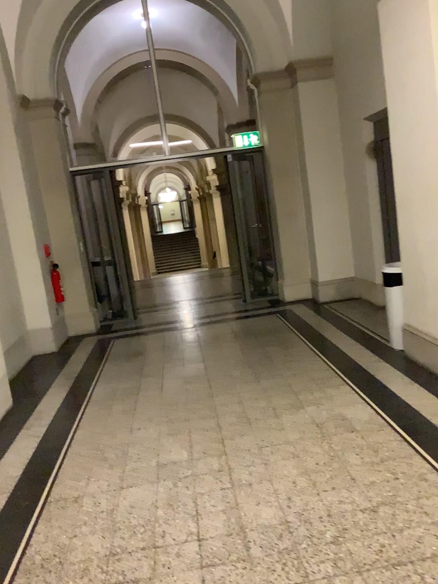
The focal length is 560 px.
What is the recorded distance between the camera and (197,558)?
237 centimetres

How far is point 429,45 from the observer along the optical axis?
3.57 metres

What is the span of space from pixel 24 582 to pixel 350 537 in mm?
1383

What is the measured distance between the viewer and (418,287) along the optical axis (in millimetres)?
4243

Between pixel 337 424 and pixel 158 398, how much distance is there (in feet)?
5.01

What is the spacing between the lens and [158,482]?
10.0 feet

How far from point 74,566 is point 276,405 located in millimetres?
1860

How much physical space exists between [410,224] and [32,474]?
3.14 m

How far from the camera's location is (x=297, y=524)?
2509 mm

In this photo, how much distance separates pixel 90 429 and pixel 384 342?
2.62m

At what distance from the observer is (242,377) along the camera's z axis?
4656 millimetres

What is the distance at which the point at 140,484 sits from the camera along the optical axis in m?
3.05

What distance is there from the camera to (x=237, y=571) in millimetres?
2254

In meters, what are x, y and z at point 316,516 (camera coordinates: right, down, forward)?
(0.44, 1.02, 2.55)

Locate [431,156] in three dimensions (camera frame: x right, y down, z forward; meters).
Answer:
(1.43, -0.92, 3.75)

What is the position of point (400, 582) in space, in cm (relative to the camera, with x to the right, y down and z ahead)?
(66, 106, 206)

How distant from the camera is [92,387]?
485 centimetres
